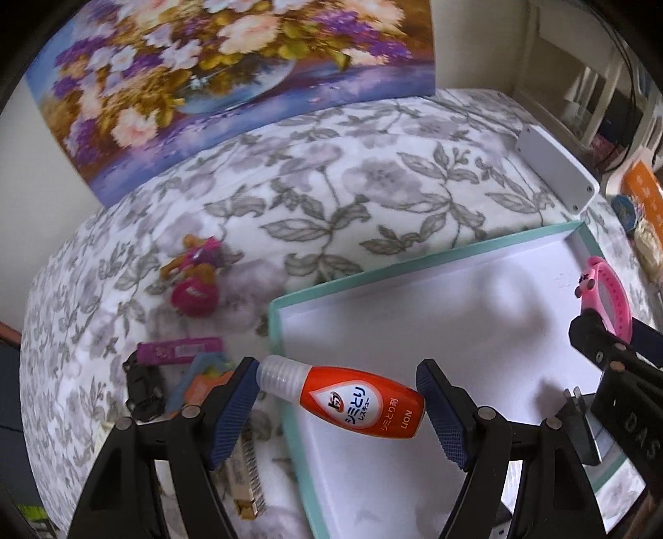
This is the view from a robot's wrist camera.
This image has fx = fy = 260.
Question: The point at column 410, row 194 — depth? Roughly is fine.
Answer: Roughly 21 centimeters

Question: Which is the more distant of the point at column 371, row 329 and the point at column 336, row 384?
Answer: The point at column 371, row 329

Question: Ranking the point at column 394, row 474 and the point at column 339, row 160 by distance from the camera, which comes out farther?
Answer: The point at column 339, row 160

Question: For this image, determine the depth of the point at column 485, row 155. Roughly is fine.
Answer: Roughly 22 centimeters

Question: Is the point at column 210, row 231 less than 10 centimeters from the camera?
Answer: No

